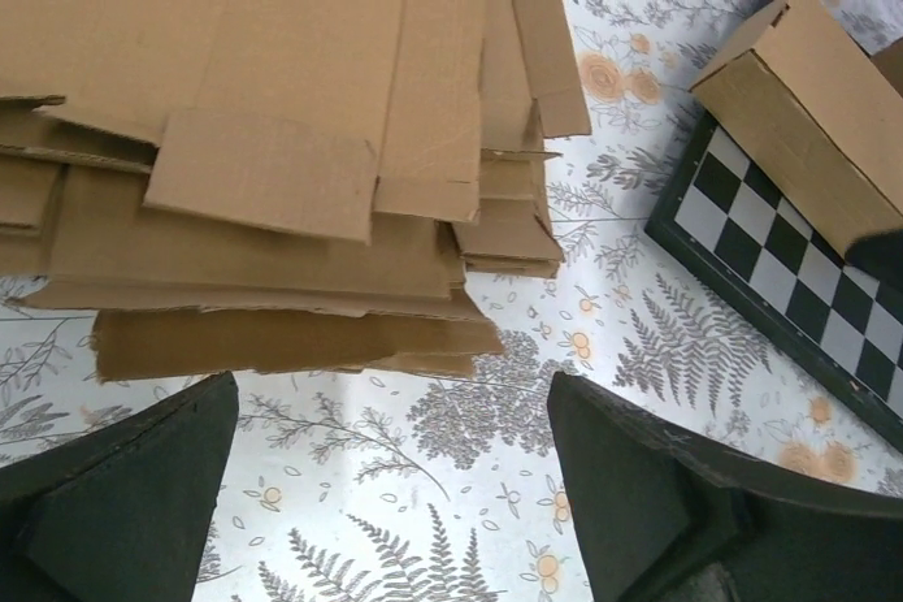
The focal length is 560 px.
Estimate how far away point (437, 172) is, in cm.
26.4
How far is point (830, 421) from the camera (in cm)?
40.6
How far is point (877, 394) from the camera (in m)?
0.398
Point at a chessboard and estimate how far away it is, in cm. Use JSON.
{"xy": [865, 341], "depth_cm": 40.7}
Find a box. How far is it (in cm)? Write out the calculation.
Position in the image: (797, 94)
Endpoints: (773, 181), (885, 80)
Apparent size = sqrt((885 - 773)^2 + (181 - 80)^2) = 151 px
Physical size: about 10.0 cm
Depth = focal length * physical size / apparent size = 560 * 10.0 / 151 = 37.1 cm
